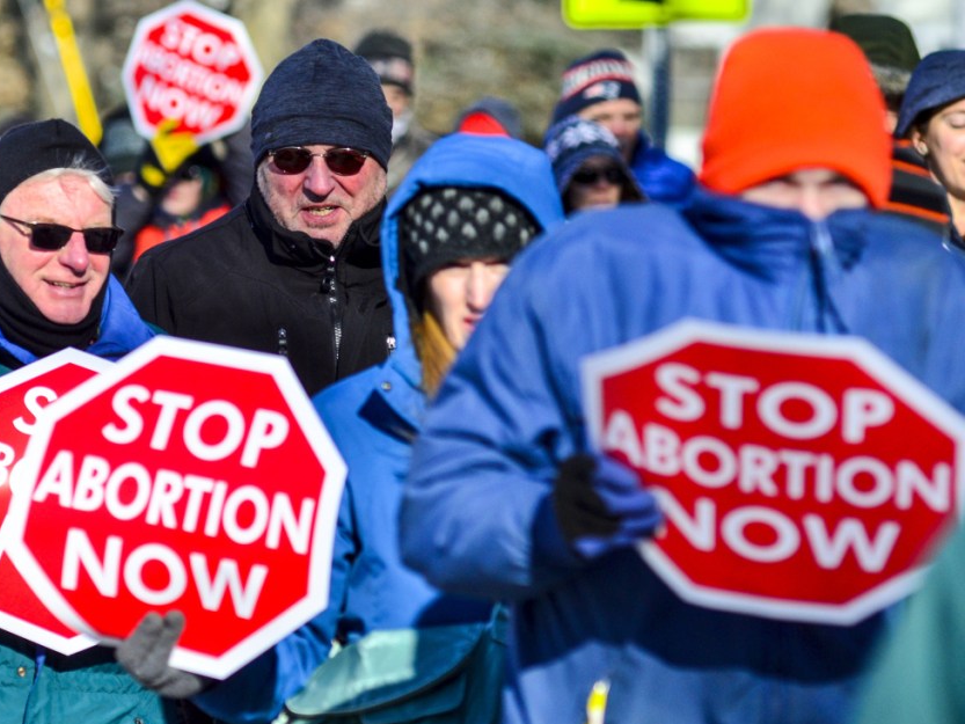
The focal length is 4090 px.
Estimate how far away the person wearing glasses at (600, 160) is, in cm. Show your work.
Opposite edges: (575, 116), (604, 207)
Physical span ≈ 29.0 cm
Apparent span = √((604 − 575)² + (207 − 116)²) = 96 px
Depth = focal length × physical span ÷ apparent span = 4090 × 29.0 ÷ 96 = 1235.5 cm
